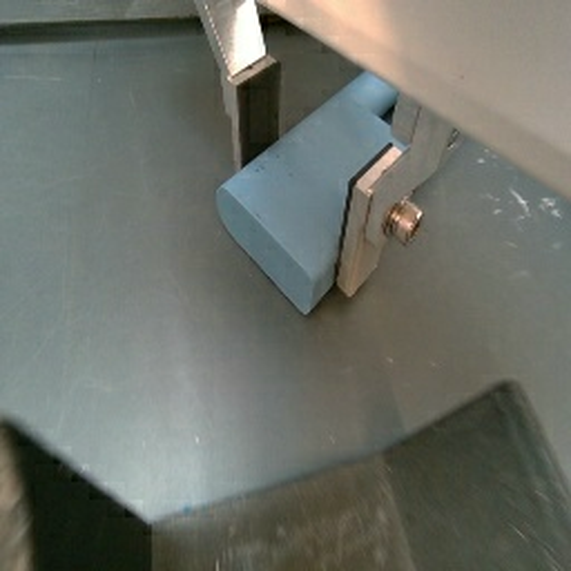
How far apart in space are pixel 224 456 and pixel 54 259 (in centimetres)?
9.3

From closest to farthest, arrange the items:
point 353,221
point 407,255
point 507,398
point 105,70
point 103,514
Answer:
point 103,514
point 507,398
point 353,221
point 407,255
point 105,70

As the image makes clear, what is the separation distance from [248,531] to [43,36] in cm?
23.3

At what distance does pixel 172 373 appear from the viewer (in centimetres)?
12.3

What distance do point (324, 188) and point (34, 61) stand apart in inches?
7.13

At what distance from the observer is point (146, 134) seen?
0.576ft

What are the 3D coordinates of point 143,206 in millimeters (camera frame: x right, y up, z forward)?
(-60, 27, 155)

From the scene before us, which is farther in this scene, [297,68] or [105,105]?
[297,68]

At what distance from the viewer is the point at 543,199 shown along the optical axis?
0.569 feet

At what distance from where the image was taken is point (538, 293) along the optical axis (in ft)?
0.48

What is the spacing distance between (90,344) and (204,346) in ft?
0.13

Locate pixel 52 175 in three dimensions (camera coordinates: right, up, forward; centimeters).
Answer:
(-10.5, 3.9, 16.0)

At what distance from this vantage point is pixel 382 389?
12.5 centimetres

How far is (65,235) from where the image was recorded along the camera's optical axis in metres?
0.15

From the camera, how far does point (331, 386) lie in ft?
0.41

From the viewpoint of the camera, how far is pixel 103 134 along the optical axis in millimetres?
174

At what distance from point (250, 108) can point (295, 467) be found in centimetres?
10.0

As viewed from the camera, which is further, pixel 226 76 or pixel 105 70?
pixel 105 70

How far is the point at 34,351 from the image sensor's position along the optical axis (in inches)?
4.84

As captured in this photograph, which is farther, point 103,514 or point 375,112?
point 375,112

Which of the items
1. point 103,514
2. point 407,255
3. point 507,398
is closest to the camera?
point 103,514

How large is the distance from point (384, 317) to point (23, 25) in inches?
9.11

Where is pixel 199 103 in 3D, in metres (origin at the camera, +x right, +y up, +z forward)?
(-0.043, 0.075, 0.189)
